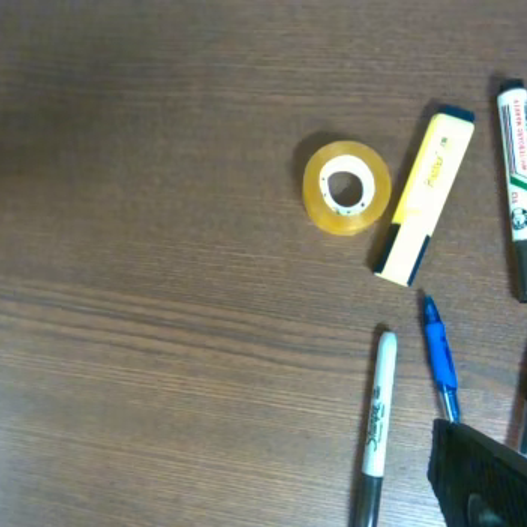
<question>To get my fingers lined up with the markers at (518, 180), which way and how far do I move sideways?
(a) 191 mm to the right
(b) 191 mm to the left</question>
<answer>a</answer>
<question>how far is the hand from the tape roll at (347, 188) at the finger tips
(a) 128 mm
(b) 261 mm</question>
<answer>b</answer>
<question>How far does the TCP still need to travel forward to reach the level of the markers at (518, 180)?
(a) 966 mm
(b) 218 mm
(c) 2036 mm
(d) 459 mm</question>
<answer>b</answer>
